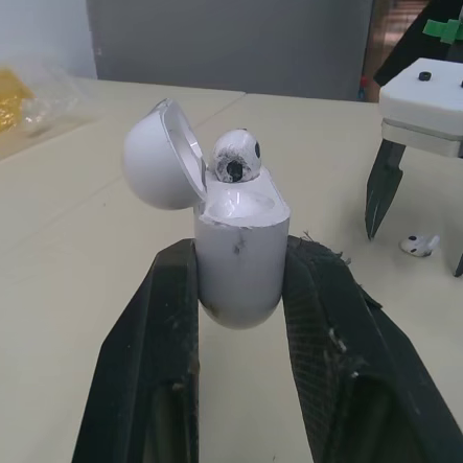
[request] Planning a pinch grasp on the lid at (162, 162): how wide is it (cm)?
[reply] 1.7 cm
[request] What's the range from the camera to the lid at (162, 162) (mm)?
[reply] 80 mm
